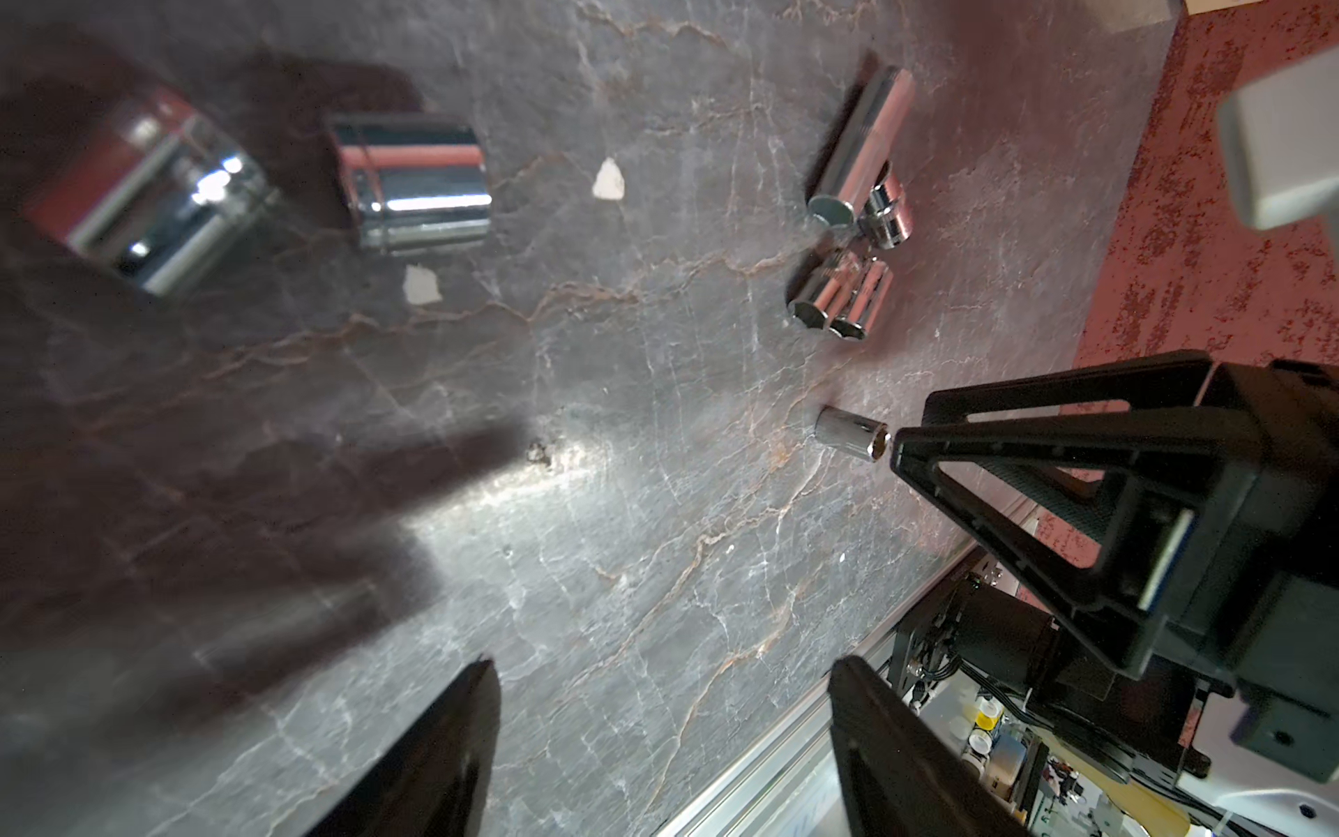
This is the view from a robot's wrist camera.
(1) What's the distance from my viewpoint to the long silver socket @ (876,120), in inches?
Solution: Roughly 6.0 in.
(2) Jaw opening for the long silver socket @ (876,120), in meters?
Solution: Roughly 0.017 m.
